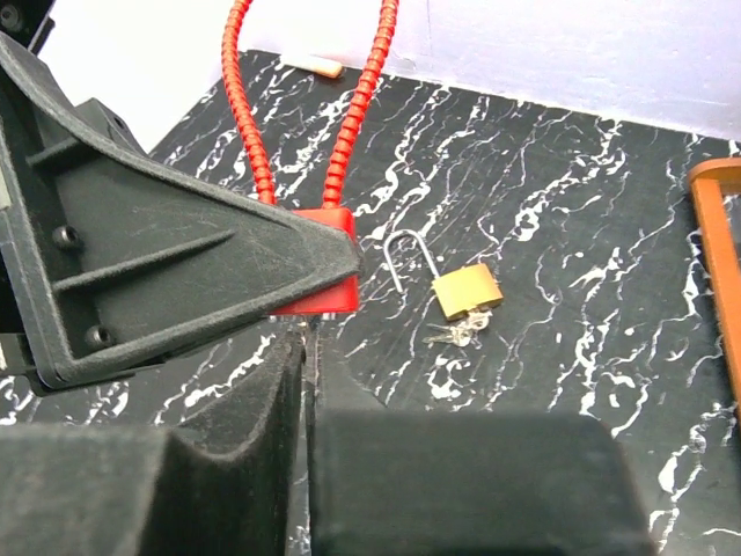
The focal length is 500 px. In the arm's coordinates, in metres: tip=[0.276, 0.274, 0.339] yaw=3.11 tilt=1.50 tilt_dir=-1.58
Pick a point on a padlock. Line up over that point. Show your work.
Padlock: pixel (468, 290)
Going straight down, the gripper lands at: (304, 342)
Offset right in the image ≈ 0.063 m
Offset up in the image ≈ 0.206 m
Image right, in the arm's axes = (cos(yaw), sin(yaw)) = (cos(3.11), sin(3.11)) = (-1.000, 0.032)
Image up, in the arm's axes = (-sin(yaw), cos(yaw)) = (-0.032, -1.000)
Move = offset right × image right + offset up × image up = 0.063 × (-1.000, 0.032) + 0.206 × (-0.032, -1.000) = (-0.070, -0.204) m
New position = tip + move = (0.276, 0.274) + (-0.070, -0.204) = (0.206, 0.070) m
Distance to move = √((-0.070)² + (-0.204)²) = 0.216 m
Lined up before moving (within 0.02 m)? 0.216 ≥ 0.02, so no
